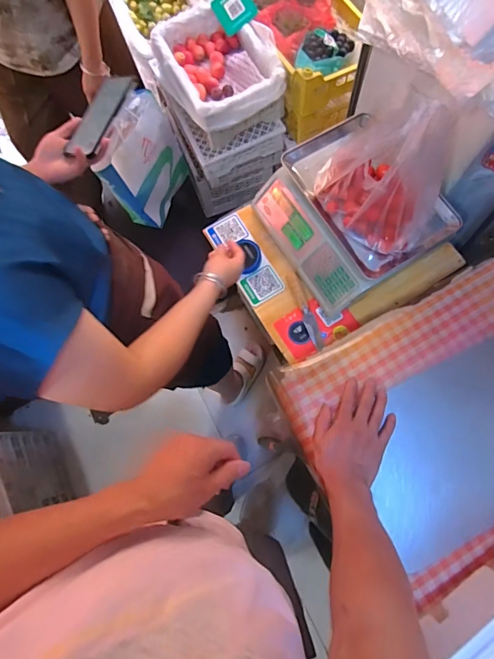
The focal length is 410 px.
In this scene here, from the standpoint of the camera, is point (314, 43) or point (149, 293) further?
point (314, 43)

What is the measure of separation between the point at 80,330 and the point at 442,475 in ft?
1.861

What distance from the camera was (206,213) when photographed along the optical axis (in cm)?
158.9

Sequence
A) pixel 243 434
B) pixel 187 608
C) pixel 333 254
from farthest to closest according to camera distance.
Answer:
pixel 243 434
pixel 333 254
pixel 187 608

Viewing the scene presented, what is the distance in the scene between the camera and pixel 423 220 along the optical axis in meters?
0.742

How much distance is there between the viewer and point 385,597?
39.5 cm

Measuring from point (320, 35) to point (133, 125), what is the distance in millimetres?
594

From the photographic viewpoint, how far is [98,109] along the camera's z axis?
65.7 centimetres

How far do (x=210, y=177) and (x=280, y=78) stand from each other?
0.365 meters

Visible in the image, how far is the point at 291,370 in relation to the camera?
2.279 ft

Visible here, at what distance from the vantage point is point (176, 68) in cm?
113.9

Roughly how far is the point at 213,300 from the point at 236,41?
1.027m

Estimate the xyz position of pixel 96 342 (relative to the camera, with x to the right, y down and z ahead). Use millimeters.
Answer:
(-174, 12, 489)

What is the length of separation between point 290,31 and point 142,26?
70.5cm

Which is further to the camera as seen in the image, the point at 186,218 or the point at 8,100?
the point at 186,218

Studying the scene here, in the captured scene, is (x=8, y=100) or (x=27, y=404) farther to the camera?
(x=27, y=404)

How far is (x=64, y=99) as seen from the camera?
3.652 ft

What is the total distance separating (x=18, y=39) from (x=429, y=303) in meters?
1.052

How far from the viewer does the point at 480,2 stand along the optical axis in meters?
0.404

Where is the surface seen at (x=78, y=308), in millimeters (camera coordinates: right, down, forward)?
(-182, -25, 454)

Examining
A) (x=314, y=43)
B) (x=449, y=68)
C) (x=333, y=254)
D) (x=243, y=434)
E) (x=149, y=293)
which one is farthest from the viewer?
(x=243, y=434)

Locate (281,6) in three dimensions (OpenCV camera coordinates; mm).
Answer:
(107, -994, 1163)

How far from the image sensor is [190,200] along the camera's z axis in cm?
159.7
